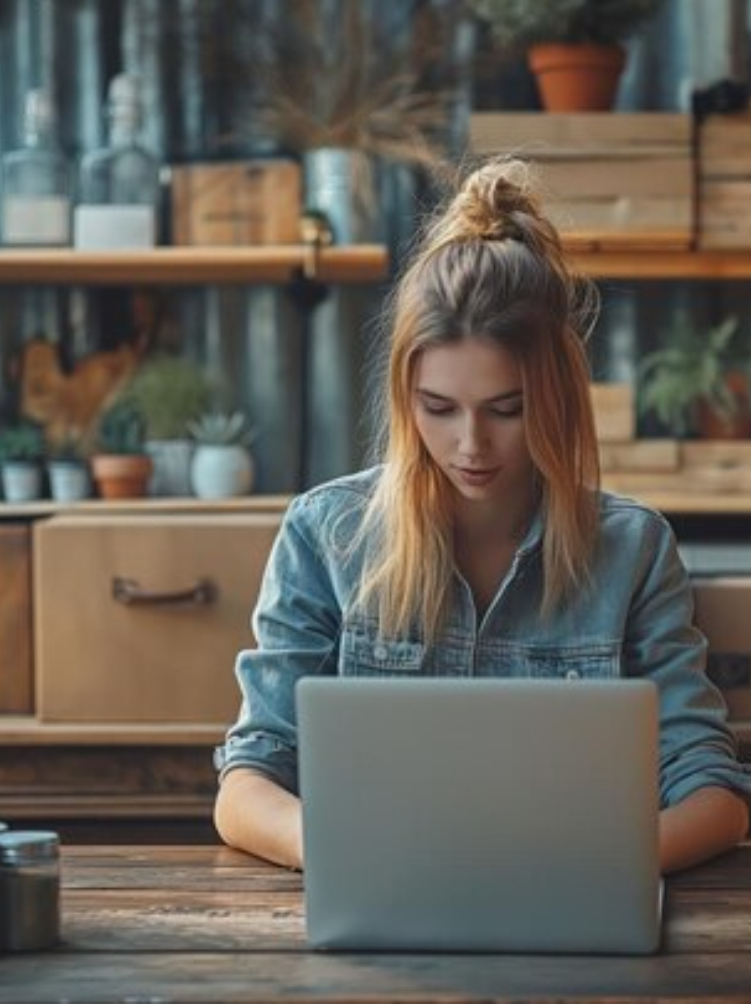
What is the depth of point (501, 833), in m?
1.784
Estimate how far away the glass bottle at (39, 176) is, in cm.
376.8
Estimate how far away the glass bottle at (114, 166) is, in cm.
378.9
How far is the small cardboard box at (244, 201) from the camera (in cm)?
376.6
